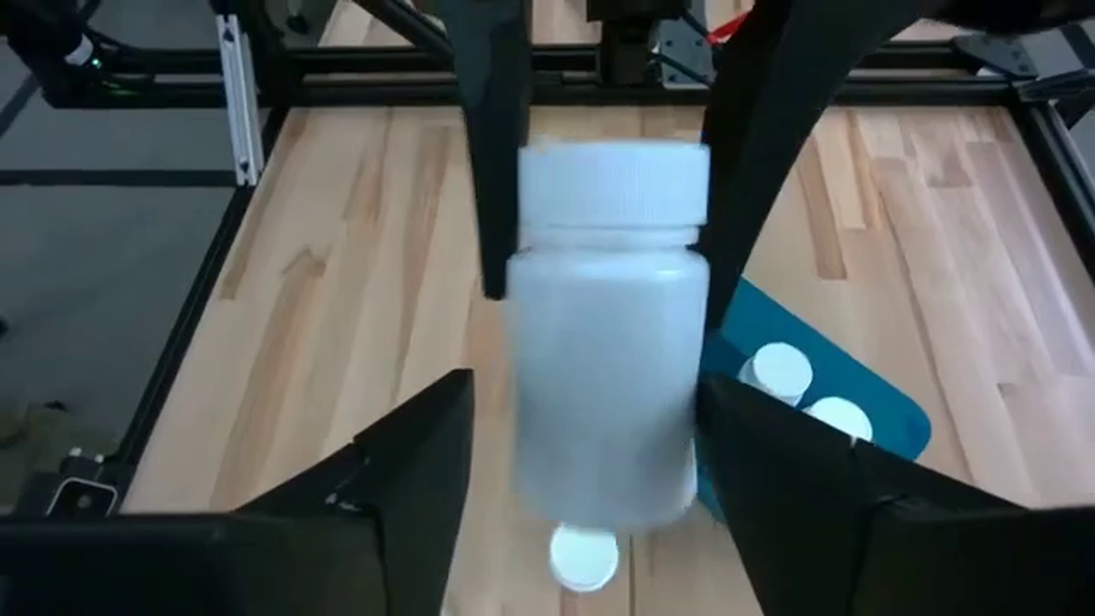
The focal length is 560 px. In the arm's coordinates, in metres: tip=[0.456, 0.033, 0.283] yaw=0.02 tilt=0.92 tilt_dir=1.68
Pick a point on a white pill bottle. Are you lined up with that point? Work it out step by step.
White pill bottle: at (606, 291)
Spot straight below the gripper: (598, 399)
Offset right in the image ≈ 0.003 m
Offset up in the image ≈ 0.008 m
Image right, in the arm's axes = (cos(yaw), sin(yaw)) = (cos(0.02), sin(0.02)) = (1.000, 0.020)
Image up, in the arm's axes = (-sin(yaw), cos(yaw)) = (-0.020, 1.000)
Move = offset right × image right + offset up × image up = 0.003 × (1.000, 0.020) + 0.008 × (-0.020, 1.000) = (0.003, 0.008) m
New position = tip + move = (0.456, 0.033) + (0.003, 0.008) = (0.459, 0.041) m
Length of the move = √(0.003² + 0.008²) = 0.009 m
Lined up (within 0.02 m)? 0.009 < 0.02, so yes
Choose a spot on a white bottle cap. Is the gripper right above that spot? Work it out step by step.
White bottle cap: at (584, 548)
Spot straight below the gripper: (598, 399)
Offset right in the image ≈ -0.015 m
Offset up in the image ≈ 0.006 m, ignoring height (the point only appears below the landing spot because of the viewpoint)
Image right, in the arm's axes = (cos(yaw), sin(yaw)) = (cos(0.02), sin(0.02)) = (1.000, 0.020)
Image up, in the arm's axes = (-sin(yaw), cos(yaw)) = (-0.020, 1.000)
Move = offset right × image right + offset up × image up = -0.015 × (1.000, 0.020) + 0.006 × (-0.020, 1.000) = (-0.015, 0.006) m
New position = tip + move = (0.456, 0.033) + (-0.015, 0.006) = (0.441, 0.039) m
Length of the move = √((-0.015)² + 0.006²) = 0.016 m
Lined up (within 0.02 m)? 0.016 < 0.02, so yes
